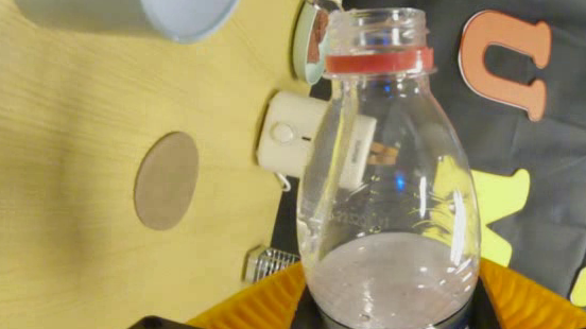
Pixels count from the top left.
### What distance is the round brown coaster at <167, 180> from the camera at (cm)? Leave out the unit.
36.0

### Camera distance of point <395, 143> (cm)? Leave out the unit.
9.2

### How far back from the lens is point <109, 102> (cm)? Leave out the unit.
24.4

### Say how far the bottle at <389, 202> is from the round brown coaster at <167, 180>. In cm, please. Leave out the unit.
31.2

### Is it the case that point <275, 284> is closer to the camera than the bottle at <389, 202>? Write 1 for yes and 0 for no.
0

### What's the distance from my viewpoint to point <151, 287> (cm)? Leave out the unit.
36.0

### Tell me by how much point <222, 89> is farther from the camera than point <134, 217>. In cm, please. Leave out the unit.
11.1

